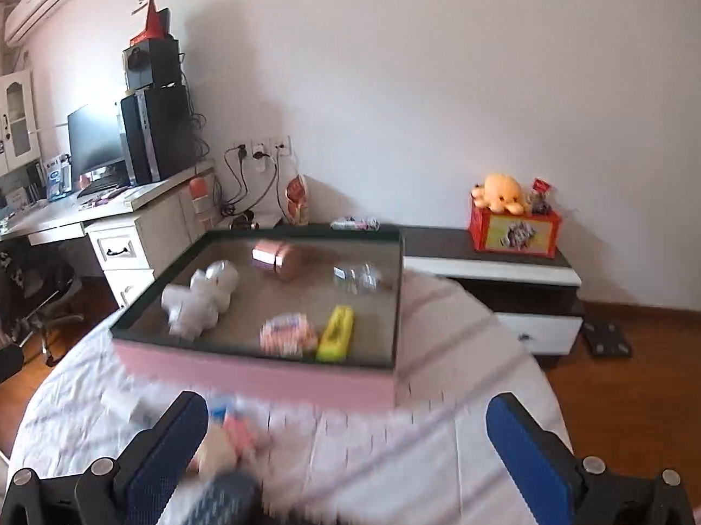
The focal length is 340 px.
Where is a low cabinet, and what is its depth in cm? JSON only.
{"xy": [503, 261], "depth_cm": 106.2}
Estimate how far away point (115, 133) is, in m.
1.10
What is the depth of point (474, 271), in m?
1.01
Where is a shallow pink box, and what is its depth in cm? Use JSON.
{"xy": [254, 372], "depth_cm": 25.2}
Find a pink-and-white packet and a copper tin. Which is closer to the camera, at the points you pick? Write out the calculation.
Pink-and-white packet: at (289, 334), depth ≈ 30.1 cm
Copper tin: at (278, 256), depth ≈ 40.0 cm
Compare the depths: 30.1 < 40.0
Answer: pink-and-white packet
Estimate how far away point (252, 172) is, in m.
1.30
